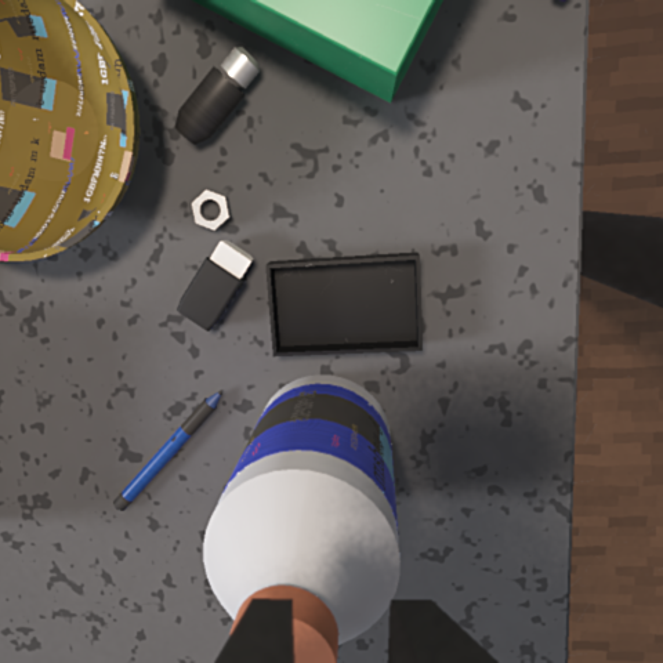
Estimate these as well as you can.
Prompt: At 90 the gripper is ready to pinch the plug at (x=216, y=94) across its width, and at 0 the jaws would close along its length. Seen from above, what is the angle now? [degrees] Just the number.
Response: 48

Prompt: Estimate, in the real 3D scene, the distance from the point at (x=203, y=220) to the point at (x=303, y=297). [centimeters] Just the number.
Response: 6.0

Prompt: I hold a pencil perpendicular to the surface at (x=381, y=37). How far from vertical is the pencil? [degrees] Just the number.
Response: 0

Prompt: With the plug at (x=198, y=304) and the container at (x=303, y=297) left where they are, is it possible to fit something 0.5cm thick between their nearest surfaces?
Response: yep

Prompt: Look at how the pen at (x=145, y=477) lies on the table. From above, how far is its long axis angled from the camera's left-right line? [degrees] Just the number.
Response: 48

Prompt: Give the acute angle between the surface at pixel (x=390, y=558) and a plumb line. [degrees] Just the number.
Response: 33

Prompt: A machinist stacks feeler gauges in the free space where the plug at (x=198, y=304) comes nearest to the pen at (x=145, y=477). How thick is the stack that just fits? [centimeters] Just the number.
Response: 3.2

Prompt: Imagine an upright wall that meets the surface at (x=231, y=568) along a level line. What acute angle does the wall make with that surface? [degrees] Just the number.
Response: 33

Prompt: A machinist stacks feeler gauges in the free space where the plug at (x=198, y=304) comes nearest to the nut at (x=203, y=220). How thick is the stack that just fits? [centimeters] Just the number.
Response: 0.6

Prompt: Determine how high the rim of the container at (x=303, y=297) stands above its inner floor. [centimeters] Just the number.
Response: 1.4

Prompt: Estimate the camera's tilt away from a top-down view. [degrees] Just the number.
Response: 13

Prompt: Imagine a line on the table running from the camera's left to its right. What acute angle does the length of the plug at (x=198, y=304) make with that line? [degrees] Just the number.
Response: 56

